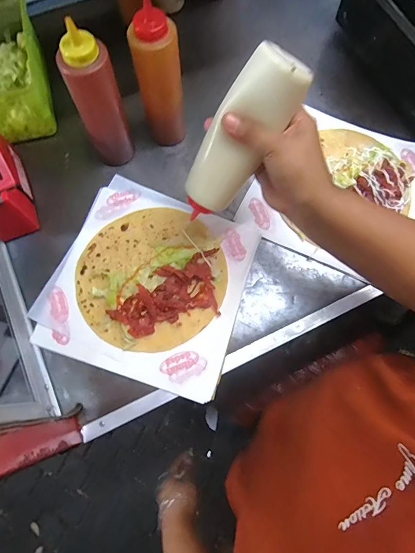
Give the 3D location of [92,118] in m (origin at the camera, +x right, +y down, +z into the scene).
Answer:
(-0.155, -0.214, 0.462)

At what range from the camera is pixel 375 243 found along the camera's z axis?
1.153ft

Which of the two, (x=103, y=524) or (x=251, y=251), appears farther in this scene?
(x=103, y=524)

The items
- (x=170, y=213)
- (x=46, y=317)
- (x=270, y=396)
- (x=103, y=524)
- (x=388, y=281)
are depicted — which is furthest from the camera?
(x=103, y=524)

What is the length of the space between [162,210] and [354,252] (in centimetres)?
28.2

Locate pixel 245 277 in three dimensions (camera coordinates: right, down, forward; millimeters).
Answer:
(55, 2, 497)

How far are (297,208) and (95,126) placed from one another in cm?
30.8

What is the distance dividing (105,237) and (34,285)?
0.125 meters

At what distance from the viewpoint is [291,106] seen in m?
0.325

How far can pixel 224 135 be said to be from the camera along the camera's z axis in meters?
0.357

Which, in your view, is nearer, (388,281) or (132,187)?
(388,281)

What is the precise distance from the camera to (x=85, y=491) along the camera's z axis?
1356 mm

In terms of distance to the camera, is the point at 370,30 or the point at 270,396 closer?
the point at 370,30

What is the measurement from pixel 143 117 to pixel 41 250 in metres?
0.264

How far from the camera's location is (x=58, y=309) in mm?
474

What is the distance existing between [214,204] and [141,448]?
1317 mm

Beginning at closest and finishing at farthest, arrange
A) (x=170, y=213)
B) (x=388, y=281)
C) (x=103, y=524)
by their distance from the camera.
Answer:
(x=388, y=281), (x=170, y=213), (x=103, y=524)

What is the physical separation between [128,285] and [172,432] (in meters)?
1.132

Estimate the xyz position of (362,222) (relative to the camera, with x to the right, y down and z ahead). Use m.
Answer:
(0.159, -0.055, 0.350)

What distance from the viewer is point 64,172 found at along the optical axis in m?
0.565

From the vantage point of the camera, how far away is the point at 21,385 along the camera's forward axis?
0.457 meters

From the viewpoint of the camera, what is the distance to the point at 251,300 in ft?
1.609

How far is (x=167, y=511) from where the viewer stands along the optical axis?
561mm
